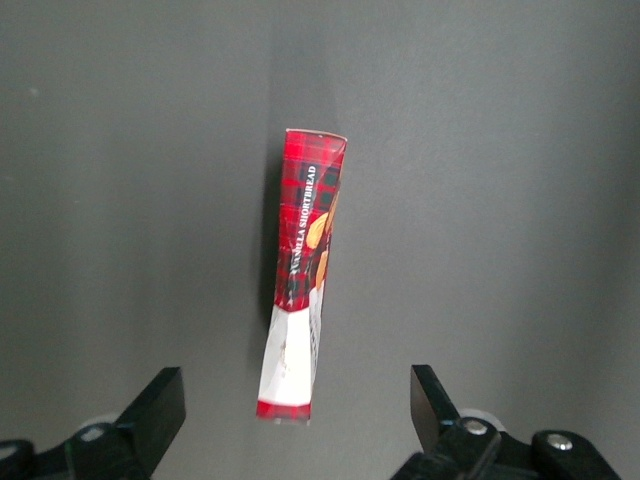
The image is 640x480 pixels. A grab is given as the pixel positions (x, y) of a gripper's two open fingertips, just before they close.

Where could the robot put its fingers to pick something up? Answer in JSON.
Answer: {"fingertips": [[263, 275], [324, 282]]}

